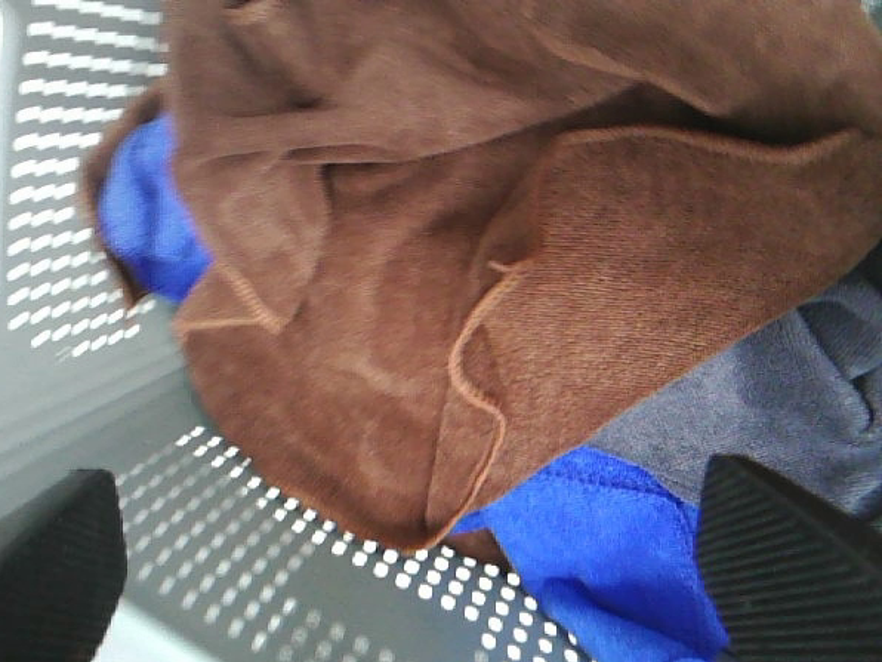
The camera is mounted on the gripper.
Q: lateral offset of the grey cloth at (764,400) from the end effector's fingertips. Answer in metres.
Right 0.125 m

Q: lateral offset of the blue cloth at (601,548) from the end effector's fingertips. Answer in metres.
Right 0.078 m

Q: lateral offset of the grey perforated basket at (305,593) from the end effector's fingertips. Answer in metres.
Left 0.037 m

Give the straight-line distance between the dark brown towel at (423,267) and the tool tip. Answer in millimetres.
About 167 mm

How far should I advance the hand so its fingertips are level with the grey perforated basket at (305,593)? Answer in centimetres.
About 12.7 cm

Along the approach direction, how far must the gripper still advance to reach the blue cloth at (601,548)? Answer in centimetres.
About 13.1 cm

